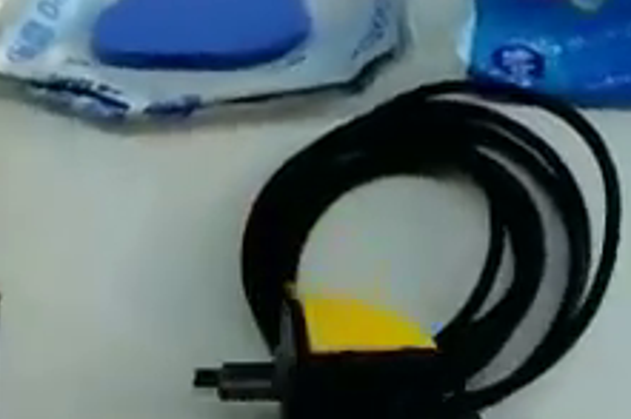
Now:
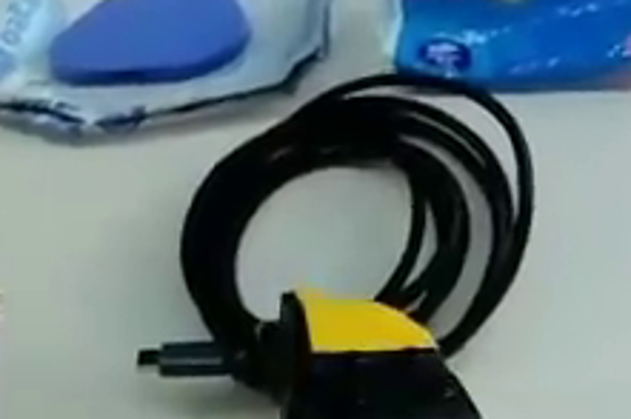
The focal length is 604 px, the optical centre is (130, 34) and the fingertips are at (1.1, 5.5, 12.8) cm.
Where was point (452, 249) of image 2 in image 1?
[529, 271]
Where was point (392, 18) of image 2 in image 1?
[466, 20]
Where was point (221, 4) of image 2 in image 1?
out of view
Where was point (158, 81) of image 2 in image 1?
[211, 68]
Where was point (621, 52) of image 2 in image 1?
out of view
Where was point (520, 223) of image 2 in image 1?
[606, 248]
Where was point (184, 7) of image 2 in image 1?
out of view
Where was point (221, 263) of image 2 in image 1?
[282, 273]
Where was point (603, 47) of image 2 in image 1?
out of view
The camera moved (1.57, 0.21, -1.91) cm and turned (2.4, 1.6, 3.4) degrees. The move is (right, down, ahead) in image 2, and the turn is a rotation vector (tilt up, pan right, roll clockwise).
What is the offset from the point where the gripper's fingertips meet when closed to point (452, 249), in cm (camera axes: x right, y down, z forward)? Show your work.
In image 1: (529, 271)
Lens distortion: too large to triangulate
Estimated depth ≈ 14.5 cm
Right of the camera ≈ 9.1 cm
Down from the camera ≈ 6.1 cm
Offset = (right, down, depth) - fingertips = (9.1, 6.1, 14.5) - (1.1, 5.5, 12.8) = (8.0, 0.6, 1.7) cm
Between the fingers? no
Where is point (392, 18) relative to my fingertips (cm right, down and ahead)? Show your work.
In image 1: (466, 20)
Lens distortion: too large to triangulate
Estimated depth ≈ 22.6 cm
Right of the camera ≈ 10.5 cm
Down from the camera ≈ -0.6 cm
Offset = (right, down, depth) - fingertips = (10.5, -0.6, 22.6) - (1.1, 5.5, 12.8) = (9.4, -6.1, 9.8) cm
Between the fingers? no
